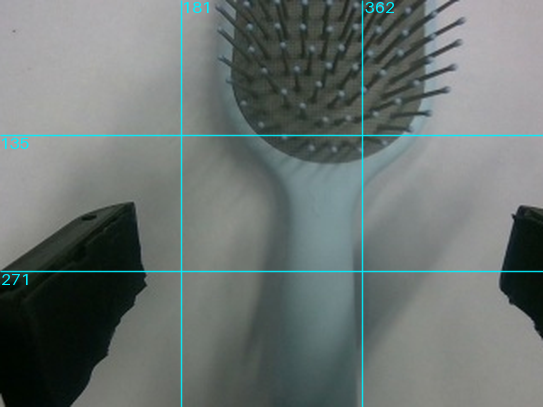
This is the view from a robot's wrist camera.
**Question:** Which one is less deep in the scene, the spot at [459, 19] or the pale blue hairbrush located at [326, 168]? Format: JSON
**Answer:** {"answer": "pale blue hairbrush located at [326, 168]"}

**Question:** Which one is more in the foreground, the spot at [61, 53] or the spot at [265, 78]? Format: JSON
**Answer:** {"answer": "spot at [265, 78]"}

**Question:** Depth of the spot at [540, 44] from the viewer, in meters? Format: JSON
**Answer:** {"answer_m": 0.133}

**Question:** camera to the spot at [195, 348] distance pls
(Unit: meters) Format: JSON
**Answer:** {"answer_m": 0.131}

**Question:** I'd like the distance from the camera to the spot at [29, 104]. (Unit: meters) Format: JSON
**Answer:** {"answer_m": 0.137}

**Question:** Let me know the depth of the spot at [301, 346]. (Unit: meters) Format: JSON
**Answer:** {"answer_m": 0.088}

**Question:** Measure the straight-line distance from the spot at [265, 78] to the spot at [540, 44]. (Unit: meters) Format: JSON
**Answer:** {"answer_m": 0.118}

